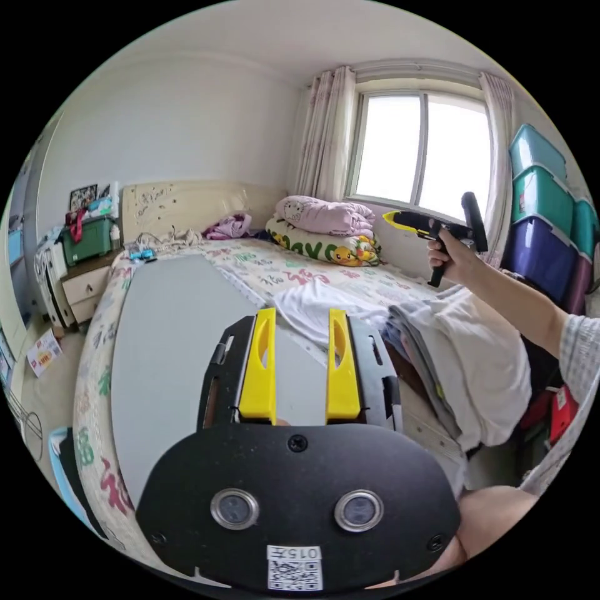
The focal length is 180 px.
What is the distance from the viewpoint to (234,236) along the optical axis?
1.58 meters

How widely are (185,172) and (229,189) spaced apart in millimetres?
529

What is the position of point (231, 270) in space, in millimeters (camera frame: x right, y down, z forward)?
(-365, -172, 843)

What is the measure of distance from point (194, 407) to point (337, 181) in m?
2.04

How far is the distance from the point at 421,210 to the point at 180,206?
2311mm

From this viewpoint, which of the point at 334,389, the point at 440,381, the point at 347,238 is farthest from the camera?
the point at 347,238

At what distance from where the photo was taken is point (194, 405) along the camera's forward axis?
0.804ft

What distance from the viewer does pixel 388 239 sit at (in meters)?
1.48

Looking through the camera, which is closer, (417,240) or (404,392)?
(404,392)

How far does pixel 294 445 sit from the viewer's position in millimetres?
47

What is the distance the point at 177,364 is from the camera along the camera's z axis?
1.025 ft

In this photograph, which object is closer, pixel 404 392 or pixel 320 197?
pixel 404 392

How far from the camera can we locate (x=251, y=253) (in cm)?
117.8

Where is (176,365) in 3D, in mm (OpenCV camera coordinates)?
(-274, 131, 310)

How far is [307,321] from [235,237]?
4.915 feet

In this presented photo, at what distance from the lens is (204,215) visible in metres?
1.52

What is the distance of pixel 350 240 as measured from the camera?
3.715 ft

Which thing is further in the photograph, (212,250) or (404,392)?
(212,250)

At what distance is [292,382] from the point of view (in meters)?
0.33

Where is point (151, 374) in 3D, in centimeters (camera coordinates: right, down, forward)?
(-32.0, 14.7, 27.0)

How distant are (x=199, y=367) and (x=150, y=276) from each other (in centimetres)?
71.4

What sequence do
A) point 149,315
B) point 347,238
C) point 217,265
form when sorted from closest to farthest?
point 149,315 < point 217,265 < point 347,238

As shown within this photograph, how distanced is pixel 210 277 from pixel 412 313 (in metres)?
0.79
